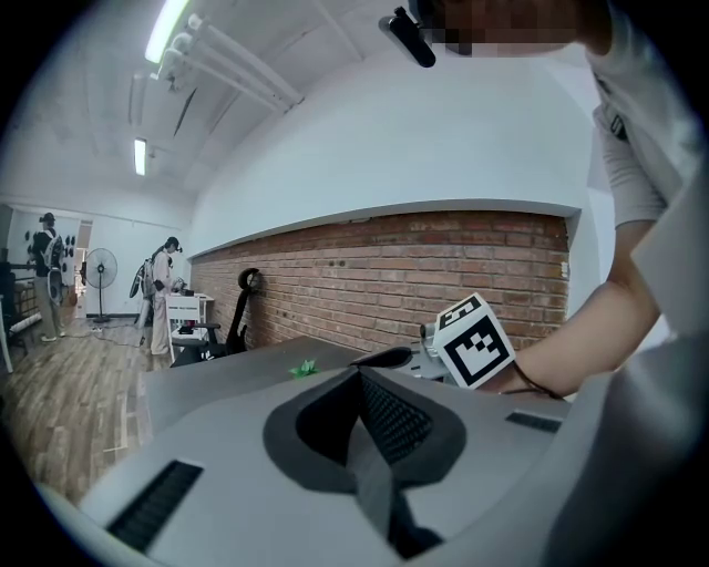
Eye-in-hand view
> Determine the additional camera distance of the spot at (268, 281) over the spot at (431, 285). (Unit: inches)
21.6
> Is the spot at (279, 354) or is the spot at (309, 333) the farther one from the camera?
spot at (309, 333)
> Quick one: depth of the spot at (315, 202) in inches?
33.2
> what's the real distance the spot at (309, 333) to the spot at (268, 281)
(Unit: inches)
22.5
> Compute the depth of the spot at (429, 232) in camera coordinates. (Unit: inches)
27.6
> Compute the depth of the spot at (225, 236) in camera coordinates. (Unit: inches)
58.4
